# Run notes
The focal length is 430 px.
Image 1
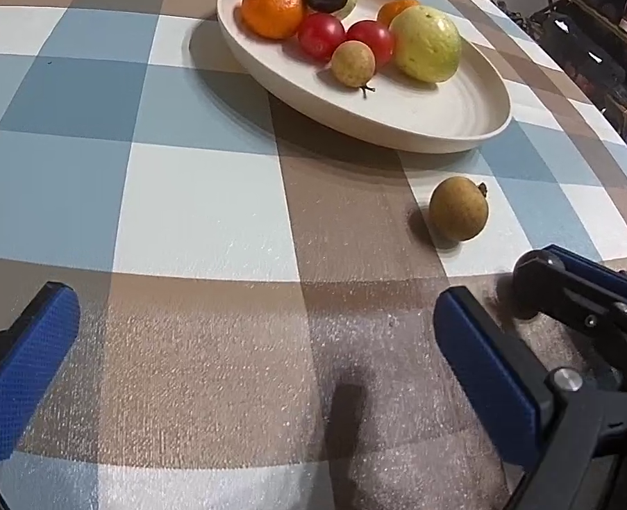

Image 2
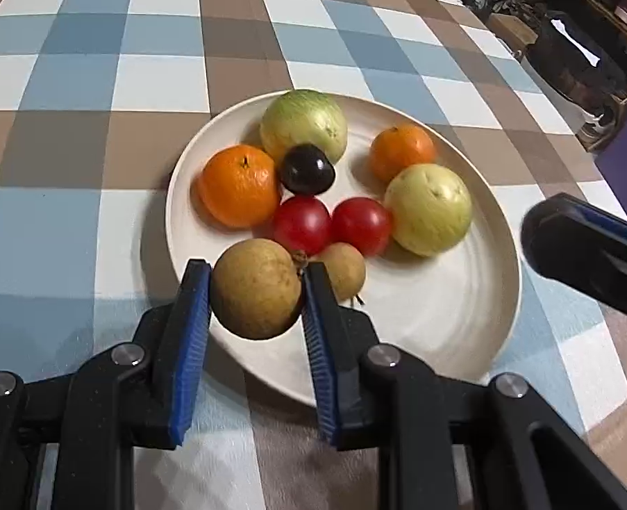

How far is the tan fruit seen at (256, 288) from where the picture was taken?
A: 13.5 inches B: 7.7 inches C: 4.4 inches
C: 4.4 inches
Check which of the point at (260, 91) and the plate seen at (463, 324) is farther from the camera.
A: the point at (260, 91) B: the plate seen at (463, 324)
A: the point at (260, 91)
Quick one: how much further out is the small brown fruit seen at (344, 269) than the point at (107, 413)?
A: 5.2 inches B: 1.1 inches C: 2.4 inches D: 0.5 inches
A: 5.2 inches
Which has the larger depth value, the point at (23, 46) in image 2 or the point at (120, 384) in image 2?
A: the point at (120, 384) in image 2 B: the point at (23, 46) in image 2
B: the point at (23, 46) in image 2
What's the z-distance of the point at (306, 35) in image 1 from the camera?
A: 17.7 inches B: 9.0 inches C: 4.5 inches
B: 9.0 inches
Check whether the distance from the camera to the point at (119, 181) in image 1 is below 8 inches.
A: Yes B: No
A: Yes
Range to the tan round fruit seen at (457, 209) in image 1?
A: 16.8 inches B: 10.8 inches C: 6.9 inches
C: 6.9 inches
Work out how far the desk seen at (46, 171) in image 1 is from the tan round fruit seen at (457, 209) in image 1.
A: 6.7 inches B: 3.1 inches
A: 6.7 inches
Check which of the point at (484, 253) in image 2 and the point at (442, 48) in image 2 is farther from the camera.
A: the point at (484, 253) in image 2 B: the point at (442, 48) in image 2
B: the point at (442, 48) in image 2
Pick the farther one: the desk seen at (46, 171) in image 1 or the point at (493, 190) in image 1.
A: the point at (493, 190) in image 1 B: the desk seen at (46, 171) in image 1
A: the point at (493, 190) in image 1
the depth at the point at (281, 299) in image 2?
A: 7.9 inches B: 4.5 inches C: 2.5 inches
B: 4.5 inches
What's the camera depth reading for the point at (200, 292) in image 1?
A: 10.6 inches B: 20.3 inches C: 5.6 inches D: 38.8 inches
C: 5.6 inches
